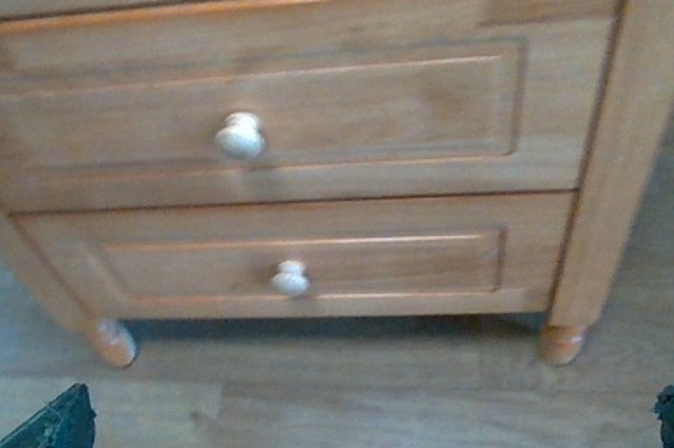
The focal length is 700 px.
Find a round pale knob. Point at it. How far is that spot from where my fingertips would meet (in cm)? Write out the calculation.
Where the fingertips would meet: at (362, 403), depth: about 10.0 cm
Round pale knob: at (238, 140), depth: about 36.8 cm
Ahead = object depth - fingertip depth = 36.8 - 10.0 = 26.8 cm
Right of the fingertips: about -4.4 cm
Down from the fingertips: about -7.8 cm
Total distance = sqrt(ahead^2 + right^2 + down^2) = sqrt(26.8^2 + (-4.4)^2 + (-7.8)^2) = 28.3 cm
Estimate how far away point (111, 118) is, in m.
0.387
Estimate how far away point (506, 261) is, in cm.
47.9
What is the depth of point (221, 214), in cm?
45.5
